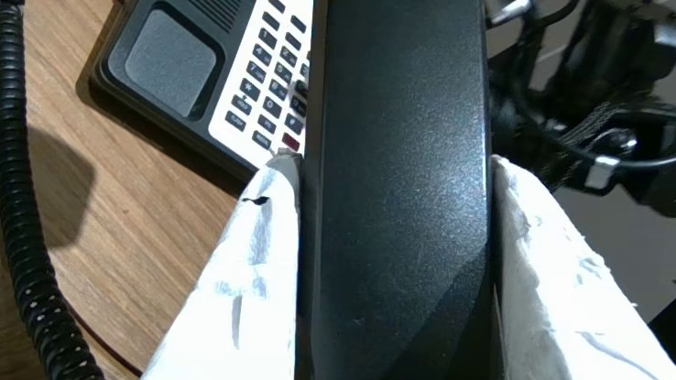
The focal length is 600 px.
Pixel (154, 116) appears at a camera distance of 0.344 meters.
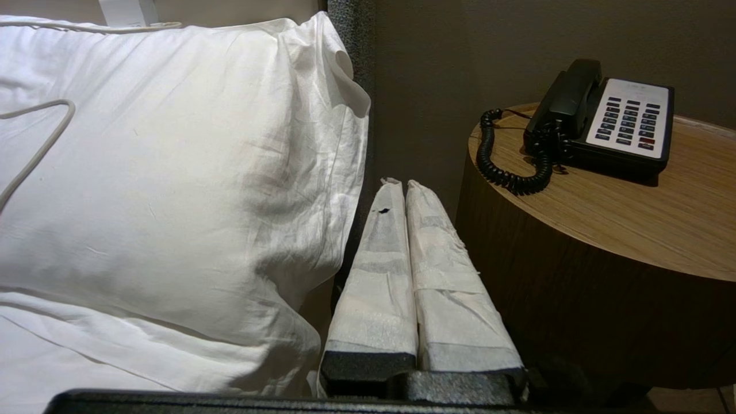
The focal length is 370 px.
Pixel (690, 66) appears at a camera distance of 0.652 meters.
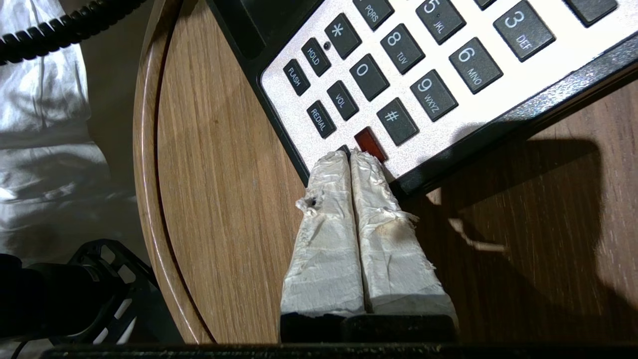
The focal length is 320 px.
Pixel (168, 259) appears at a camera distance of 0.230 meters.
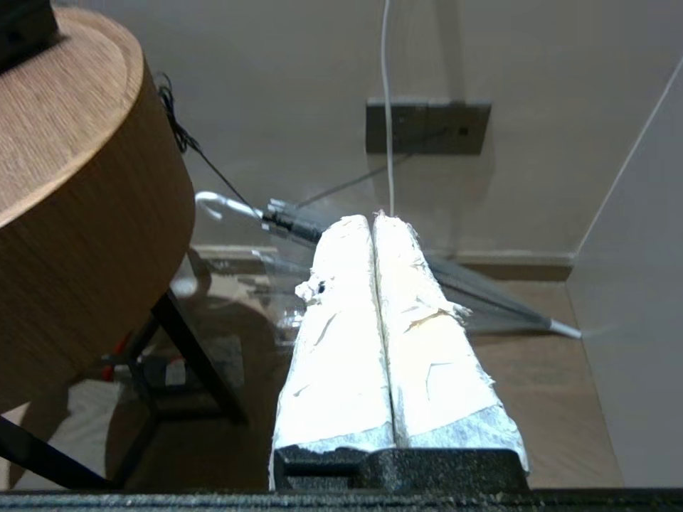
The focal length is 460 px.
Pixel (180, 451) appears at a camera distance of 0.767 meters.
